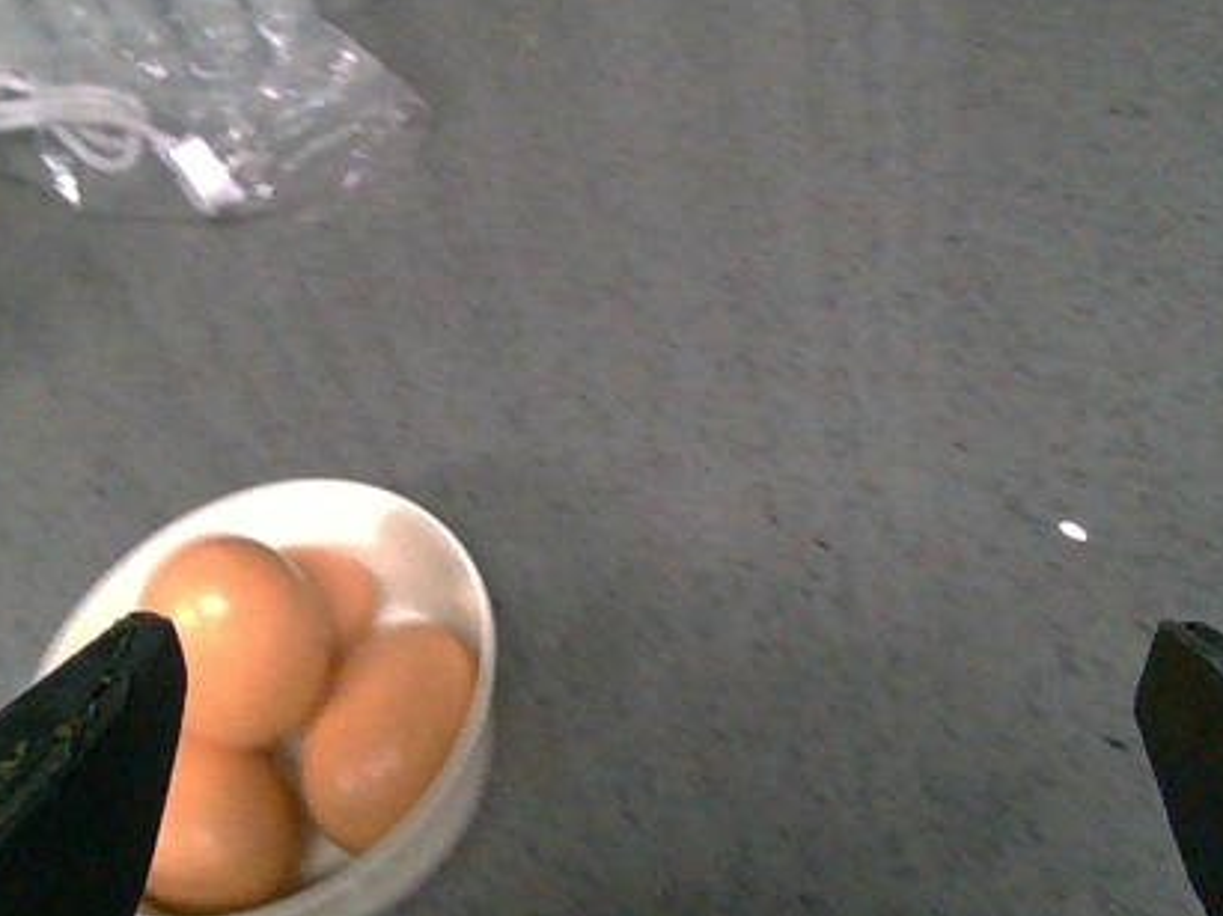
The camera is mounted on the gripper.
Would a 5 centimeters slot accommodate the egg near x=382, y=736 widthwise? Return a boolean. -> True
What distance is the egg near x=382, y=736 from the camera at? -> 26.9 centimeters
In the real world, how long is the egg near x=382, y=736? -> 5.4 centimeters
